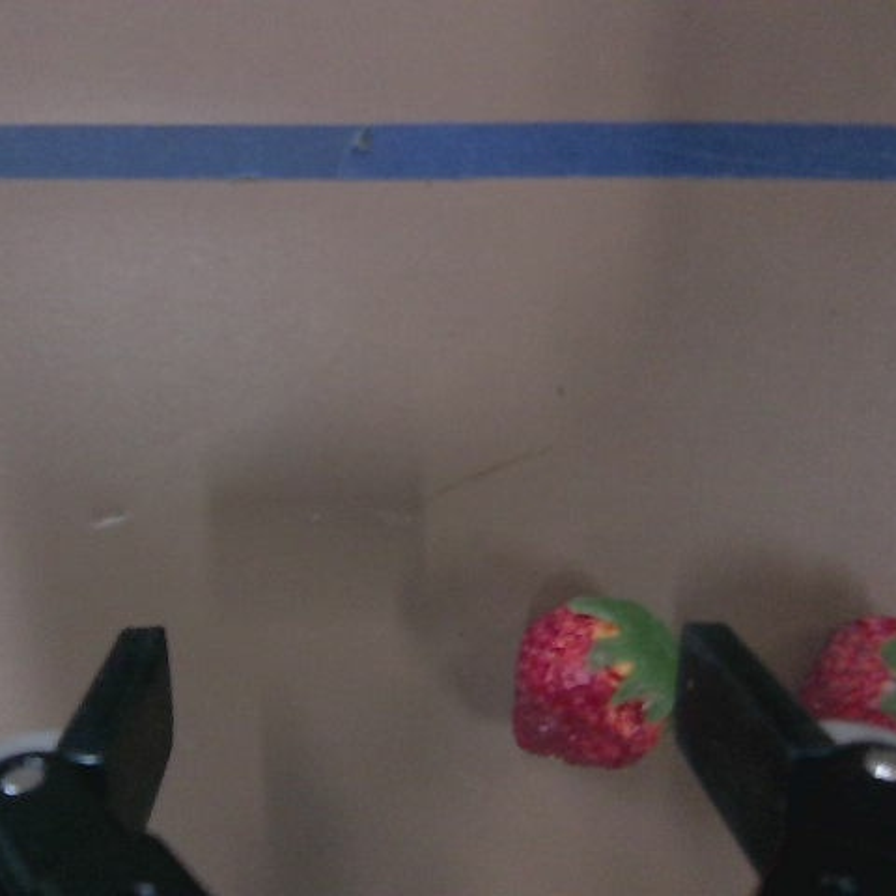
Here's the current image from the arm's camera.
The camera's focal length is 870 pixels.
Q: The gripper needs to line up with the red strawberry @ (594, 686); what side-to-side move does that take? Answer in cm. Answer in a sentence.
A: The side offset from the fingertips to the red strawberry @ (594, 686) works out to 3.1 cm right.
